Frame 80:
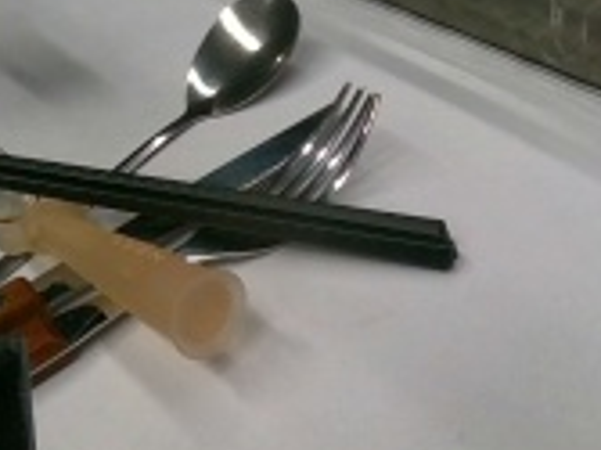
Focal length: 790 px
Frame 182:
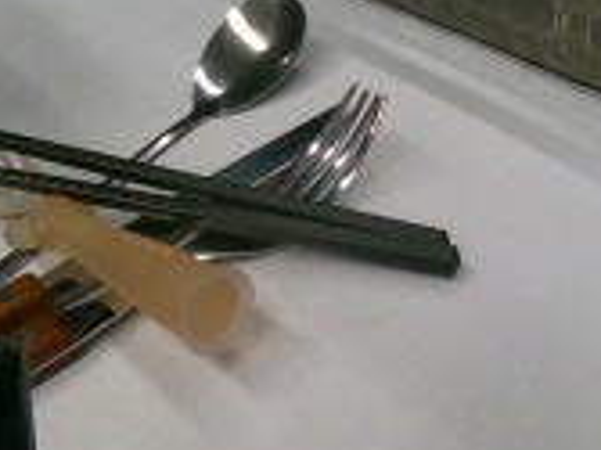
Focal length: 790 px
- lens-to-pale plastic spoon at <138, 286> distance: 179 mm
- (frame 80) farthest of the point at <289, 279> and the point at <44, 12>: the point at <44, 12>
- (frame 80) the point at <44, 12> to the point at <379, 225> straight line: 222 mm
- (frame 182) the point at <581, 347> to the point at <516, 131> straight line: 82 mm
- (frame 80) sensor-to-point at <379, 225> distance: 197 mm
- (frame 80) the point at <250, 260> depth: 207 mm
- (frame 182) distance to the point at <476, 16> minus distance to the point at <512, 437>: 107 mm
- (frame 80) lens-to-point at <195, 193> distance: 215 mm
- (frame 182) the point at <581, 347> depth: 169 mm
